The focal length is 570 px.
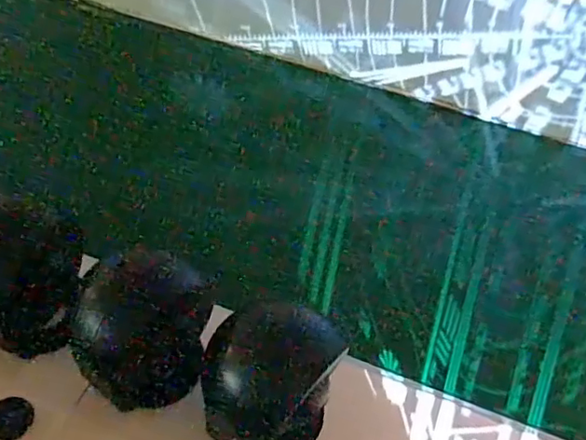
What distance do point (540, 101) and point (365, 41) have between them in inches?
8.99

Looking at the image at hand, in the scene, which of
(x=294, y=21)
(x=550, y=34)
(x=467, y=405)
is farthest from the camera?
(x=294, y=21)

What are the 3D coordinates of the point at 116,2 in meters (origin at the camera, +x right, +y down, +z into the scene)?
(-0.259, -0.307, 0.853)

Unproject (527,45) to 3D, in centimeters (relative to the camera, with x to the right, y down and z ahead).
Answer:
(26.5, -19.3, 70.3)

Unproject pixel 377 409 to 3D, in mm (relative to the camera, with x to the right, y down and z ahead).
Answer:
(76, 175, 503)

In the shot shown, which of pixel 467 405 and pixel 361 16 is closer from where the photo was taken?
pixel 467 405

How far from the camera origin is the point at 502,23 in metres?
0.696

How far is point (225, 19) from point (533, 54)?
0.395 metres

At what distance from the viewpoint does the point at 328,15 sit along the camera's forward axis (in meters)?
0.763

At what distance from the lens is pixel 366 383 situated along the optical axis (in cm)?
51.1

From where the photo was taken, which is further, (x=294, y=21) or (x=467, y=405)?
(x=294, y=21)

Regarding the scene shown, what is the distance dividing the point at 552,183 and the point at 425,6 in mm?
304

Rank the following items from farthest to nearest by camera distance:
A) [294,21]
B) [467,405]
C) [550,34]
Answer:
[294,21] > [550,34] > [467,405]

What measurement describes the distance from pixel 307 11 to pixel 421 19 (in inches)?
5.65

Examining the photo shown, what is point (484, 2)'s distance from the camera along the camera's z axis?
27.02 inches

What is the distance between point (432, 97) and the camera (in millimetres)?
789

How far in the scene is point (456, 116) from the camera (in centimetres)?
81.8

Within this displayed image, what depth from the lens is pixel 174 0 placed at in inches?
32.50

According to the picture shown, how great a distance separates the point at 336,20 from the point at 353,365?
0.455 metres

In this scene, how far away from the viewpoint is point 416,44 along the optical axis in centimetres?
74.8

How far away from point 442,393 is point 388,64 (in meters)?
0.444

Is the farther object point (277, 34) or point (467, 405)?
point (277, 34)

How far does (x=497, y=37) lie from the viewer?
70.9 centimetres
